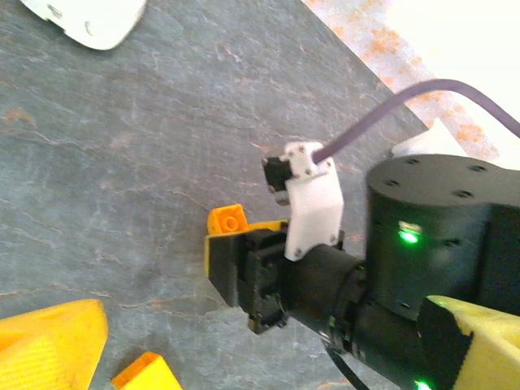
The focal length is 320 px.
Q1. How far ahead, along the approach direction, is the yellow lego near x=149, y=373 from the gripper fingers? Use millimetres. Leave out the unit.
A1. 71

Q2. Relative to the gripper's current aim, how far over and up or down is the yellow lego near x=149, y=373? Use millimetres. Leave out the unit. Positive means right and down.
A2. -75, +130

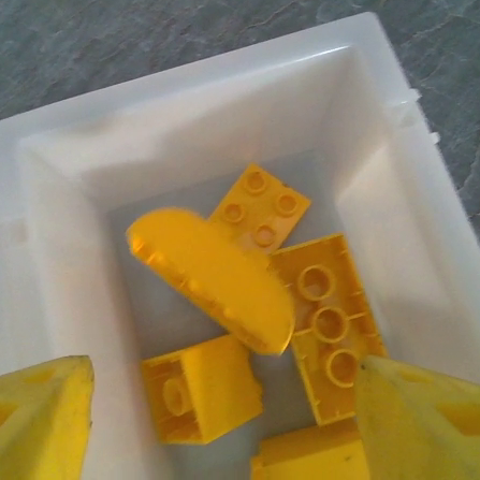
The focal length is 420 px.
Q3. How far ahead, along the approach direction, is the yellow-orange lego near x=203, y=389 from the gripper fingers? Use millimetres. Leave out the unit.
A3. 36

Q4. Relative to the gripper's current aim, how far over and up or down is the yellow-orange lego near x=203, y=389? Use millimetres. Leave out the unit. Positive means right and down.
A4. -7, +44

